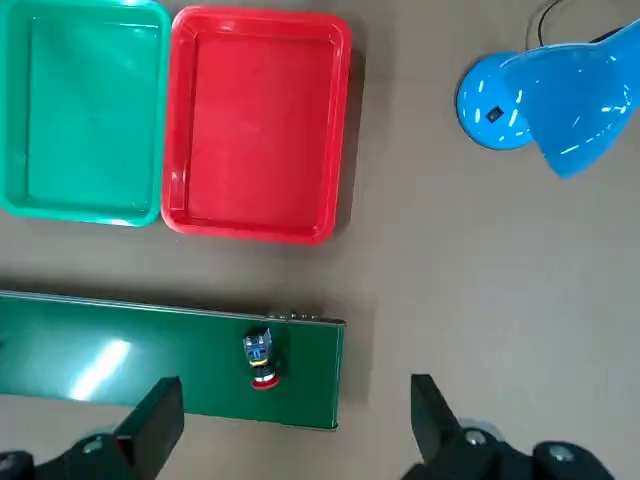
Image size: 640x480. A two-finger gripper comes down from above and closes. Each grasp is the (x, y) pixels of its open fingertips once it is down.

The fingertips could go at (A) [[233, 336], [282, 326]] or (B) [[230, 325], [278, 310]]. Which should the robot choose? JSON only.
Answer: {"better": "A", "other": "misses"}

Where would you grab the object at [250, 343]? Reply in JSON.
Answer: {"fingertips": [[239, 353], [283, 351]]}

